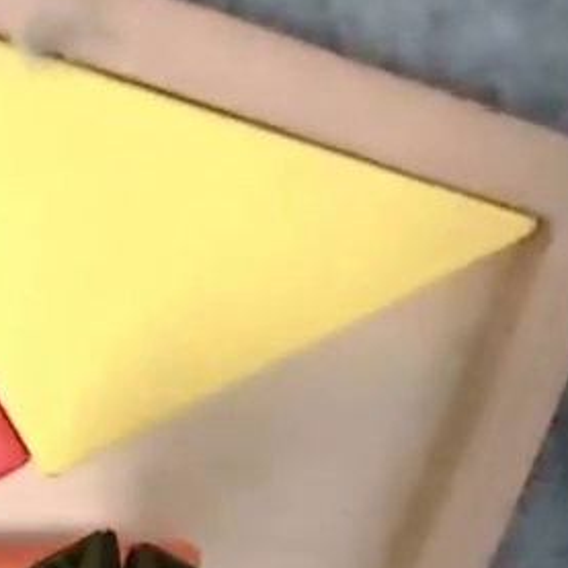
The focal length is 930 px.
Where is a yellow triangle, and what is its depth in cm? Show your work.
Pixel: (128, 247)
Edge pixels: (24, 437), (140, 89)
Apparent span = sqrt((140 - 24)**2 + (437 - 89)**2) = 367 px
Actual span ~ 4.5 cm
Depth = focal length * actual span / apparent span = 930 * 4.5 / 367 = 11.4 cm
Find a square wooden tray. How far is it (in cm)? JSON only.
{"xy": [343, 487], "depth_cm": 12.7}
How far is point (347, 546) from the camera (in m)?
0.130
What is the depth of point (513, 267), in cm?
11.8
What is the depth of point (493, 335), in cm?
12.0
